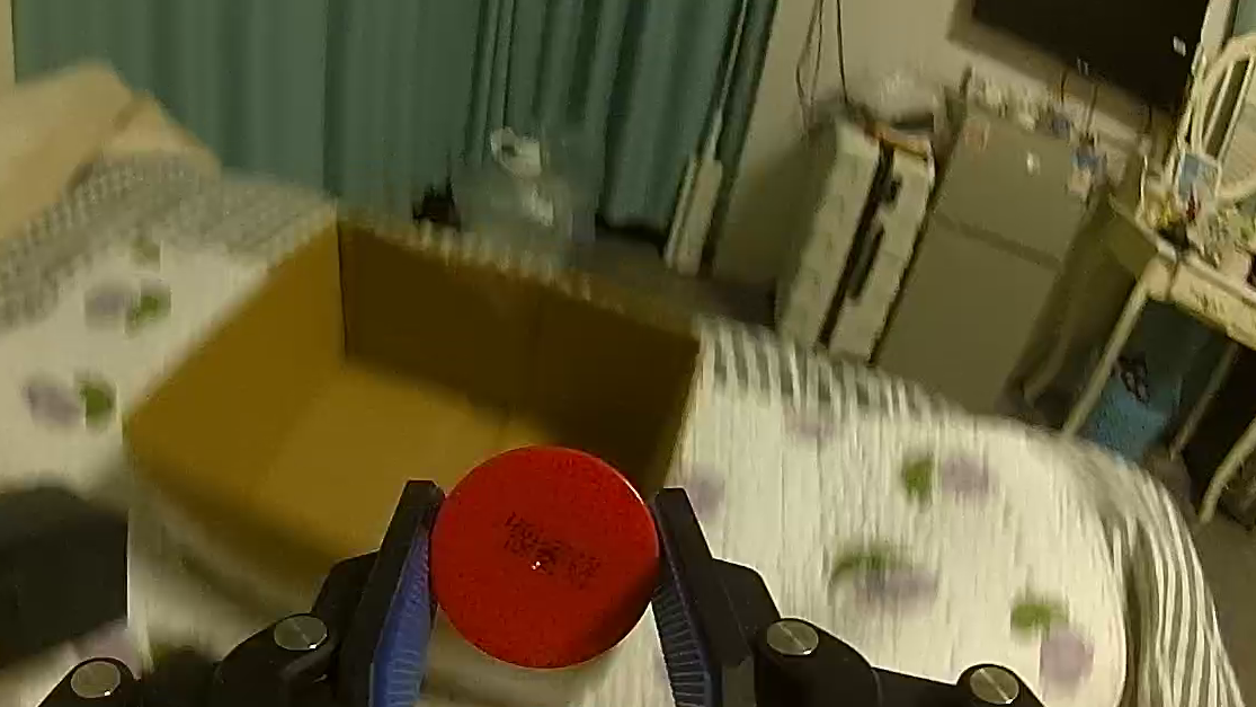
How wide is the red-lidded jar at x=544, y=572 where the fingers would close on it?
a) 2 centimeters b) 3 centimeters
b) 3 centimeters
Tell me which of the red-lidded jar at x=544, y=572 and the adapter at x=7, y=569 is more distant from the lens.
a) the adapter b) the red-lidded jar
a) the adapter
